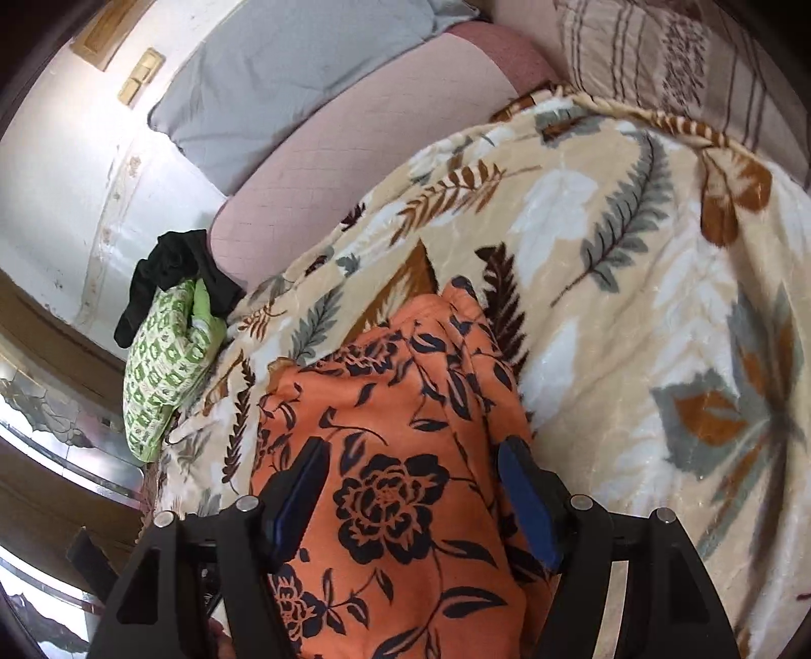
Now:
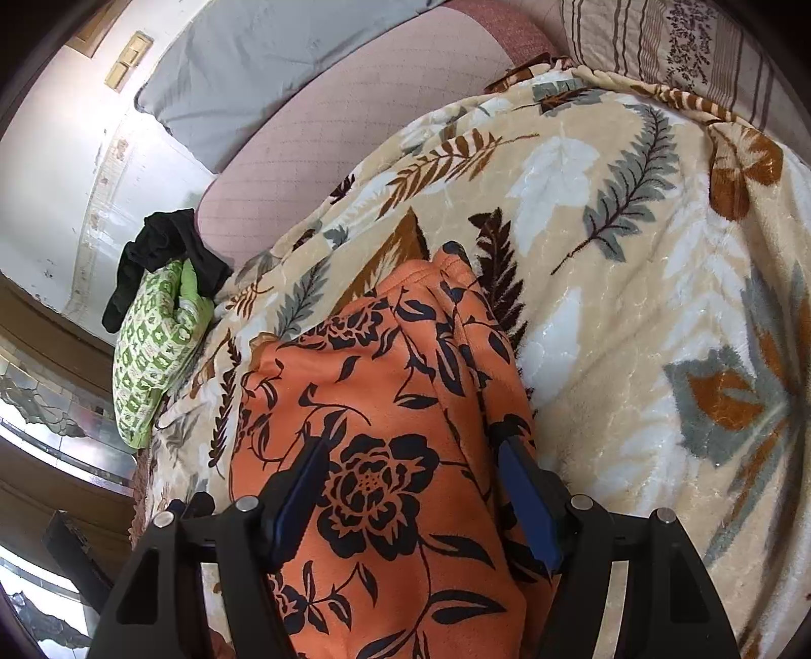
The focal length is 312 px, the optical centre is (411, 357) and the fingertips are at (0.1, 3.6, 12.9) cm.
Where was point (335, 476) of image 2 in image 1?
[355, 491]
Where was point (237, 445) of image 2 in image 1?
[257, 463]
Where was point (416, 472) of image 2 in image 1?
[429, 487]
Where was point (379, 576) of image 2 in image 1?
[395, 579]
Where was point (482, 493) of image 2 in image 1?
[487, 505]
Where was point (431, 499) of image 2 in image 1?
[442, 510]
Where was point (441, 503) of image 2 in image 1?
[451, 513]
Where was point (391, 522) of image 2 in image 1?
[407, 531]
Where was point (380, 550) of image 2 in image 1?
[396, 556]
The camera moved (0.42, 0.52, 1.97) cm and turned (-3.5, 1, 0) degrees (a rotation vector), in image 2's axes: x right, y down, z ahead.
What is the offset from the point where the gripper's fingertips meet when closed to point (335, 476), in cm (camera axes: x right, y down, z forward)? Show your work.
Same point in image 1: (355, 491)
Lens distortion: small
Corrected for the turn = (355, 491) rotated by (3.5, -1, 0) degrees = (351, 469)
Shift in x = 351 - 335 = 16 px
Pixels from centre = 351 - 411 = -60 px
Depth = (focal length * move right - pixels from centre * move ahead) / shift = (312 * 0.42 - (-60) * 1.97) / 16 = (131.04 - (-118.2)) / 16 = 249.24 / 16 = 15.6 cm
Right of the camera: about -4.1 cm
Down from the camera: about 6.4 cm
Offset = (right, down, depth) - fingertips = (-4.1, 6.4, 15.6) - (0.1, 3.6, 12.9) = (-4.2, 2.8, 2.7) cm
If I closed now, would that point be between the fingertips? no
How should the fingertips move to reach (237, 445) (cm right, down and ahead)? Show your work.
Same point in image 1: (257, 463)
Lens distortion: too large to triangulate
Depth: about 21.6 cm
Right of the camera: about -14.0 cm
Down from the camera: about 7.1 cm
Offset = (right, down, depth) - fingertips = (-14.0, 7.1, 21.6) - (0.1, 3.6, 12.9) = (-14.1, 3.5, 8.7) cm
If I closed now, would that point be between the fingertips? no
